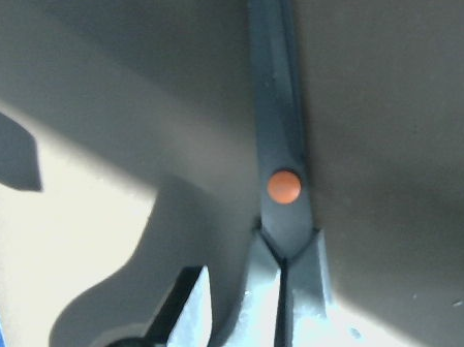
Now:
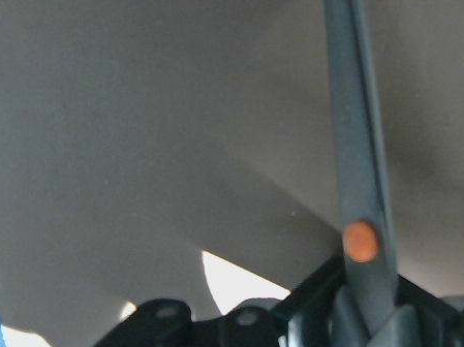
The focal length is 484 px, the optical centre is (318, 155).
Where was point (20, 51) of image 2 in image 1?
[24, 56]
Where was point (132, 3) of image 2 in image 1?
[130, 16]
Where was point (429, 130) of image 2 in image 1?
[398, 137]
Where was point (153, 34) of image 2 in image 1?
[148, 44]
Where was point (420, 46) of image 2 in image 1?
[391, 62]
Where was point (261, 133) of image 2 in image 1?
[246, 137]
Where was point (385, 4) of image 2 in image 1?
[360, 23]
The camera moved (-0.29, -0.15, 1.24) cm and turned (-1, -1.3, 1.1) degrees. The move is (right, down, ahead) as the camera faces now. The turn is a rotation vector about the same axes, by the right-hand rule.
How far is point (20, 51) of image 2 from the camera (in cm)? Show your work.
Same point in image 1: (24, 56)
Lens distortion: small
With the camera's turn undone = (24, 56) rotated by (1, 1.3, -1.1) degrees = (36, 54)
Disparity in x = 36 - 20 = 16 px
Pixels from centre = 36 - 318 = -282 px
Depth = (focal length · move right - pixels from centre · move ahead) / disparity = (484 · (-0.29) - (-282) · 1.24) / 16 = (-140.36 - (-349.68)) / 16 = 209.32 / 16 = 13.1 cm
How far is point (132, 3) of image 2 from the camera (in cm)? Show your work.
Same point in image 1: (130, 16)
Lens distortion: small
With the camera's turn undone = (130, 16) rotated by (1, 1.3, -1.1) degrees = (139, 12)
Disparity in y = 12 - 3 = 9 px, too small to triangulate
Depth by eye ≈ 12.5 cm
